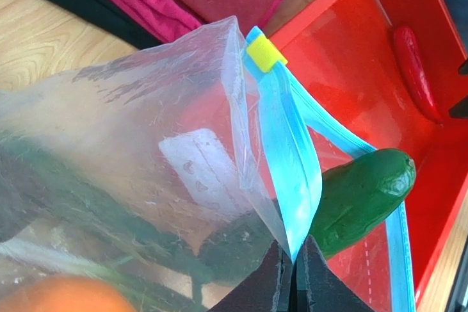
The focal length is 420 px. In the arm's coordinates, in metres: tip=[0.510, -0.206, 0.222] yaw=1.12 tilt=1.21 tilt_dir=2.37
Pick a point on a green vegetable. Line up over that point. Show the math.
Green vegetable: pixel (361, 198)
Spot straight below the gripper: (113, 262)
Offset right in the image ≈ 0.067 m
Offset up in the image ≈ 0.030 m
Image right, in the arm's axes = (cos(yaw), sin(yaw)) = (cos(1.12), sin(1.12)) = (0.436, 0.900)
Image up, in the arm's axes = (-sin(yaw), cos(yaw)) = (-0.900, 0.436)
Move = offset right × image right + offset up × image up = 0.067 × (0.436, 0.900) + 0.030 × (-0.900, 0.436) = (0.002, 0.073) m
New position = tip + move = (0.510, -0.206) + (0.002, 0.073) = (0.512, -0.133) m
Length of the move = √(0.002² + 0.073²) = 0.073 m
Lined up already (within 0.02 m)? 0.073 ≥ 0.02, so no
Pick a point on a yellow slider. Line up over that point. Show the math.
Yellow slider: pixel (265, 55)
Spot straight below the gripper: (113, 262)
Offset right in the image ≈ -0.006 m (measured in the arm's xy plane; from this camera angle, the point appears right of the landing spot)
Offset up in the image ≈ 0.079 m
Image right, in the arm's axes = (cos(yaw), sin(yaw)) = (cos(1.12), sin(1.12)) = (0.436, 0.900)
Image up, in the arm's axes = (-sin(yaw), cos(yaw)) = (-0.900, 0.436)
Move = offset right × image right + offset up × image up = -0.006 × (0.436, 0.900) + 0.079 × (-0.900, 0.436) = (-0.074, 0.029) m
New position = tip + move = (0.510, -0.206) + (-0.074, 0.029) = (0.436, -0.177) m
Length of the move = √((-0.074)² + 0.029²) = 0.079 m
Lined up already (within 0.02 m)? 0.079 ≥ 0.02, so no
